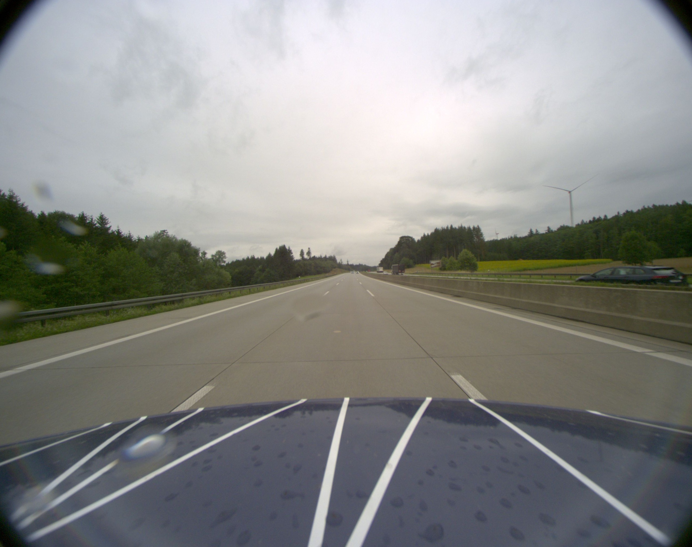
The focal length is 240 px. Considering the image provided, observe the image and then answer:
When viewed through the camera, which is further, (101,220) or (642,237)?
(101,220)

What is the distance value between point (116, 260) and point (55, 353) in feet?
96.8

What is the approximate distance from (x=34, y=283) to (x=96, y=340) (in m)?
26.4

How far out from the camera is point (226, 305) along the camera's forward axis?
14379 millimetres

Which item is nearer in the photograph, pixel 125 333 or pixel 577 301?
pixel 577 301

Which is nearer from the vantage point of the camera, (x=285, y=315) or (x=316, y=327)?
(x=316, y=327)

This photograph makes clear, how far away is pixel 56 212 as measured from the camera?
199 feet

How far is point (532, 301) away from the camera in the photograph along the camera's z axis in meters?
8.69

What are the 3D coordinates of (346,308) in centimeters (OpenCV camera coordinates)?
(-4, 152, 1128)

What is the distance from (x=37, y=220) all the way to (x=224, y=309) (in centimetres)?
6735

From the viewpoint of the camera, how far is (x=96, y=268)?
2690 cm

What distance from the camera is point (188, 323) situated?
9185 millimetres

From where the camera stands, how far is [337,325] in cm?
782

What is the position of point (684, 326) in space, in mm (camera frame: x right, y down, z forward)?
(6539, 967, 4717)

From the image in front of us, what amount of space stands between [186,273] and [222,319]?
130 feet

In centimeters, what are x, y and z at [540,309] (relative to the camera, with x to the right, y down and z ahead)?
(655, 114, 824)

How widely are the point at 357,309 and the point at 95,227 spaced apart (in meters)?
75.1

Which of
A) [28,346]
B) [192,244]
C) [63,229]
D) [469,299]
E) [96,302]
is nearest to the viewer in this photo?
[28,346]

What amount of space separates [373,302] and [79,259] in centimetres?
3072

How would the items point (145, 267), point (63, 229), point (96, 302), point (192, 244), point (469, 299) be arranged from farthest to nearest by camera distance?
point (63, 229)
point (192, 244)
point (145, 267)
point (96, 302)
point (469, 299)

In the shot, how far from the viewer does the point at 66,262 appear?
915 inches

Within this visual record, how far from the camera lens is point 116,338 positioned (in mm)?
7130

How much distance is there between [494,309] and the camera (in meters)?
9.96
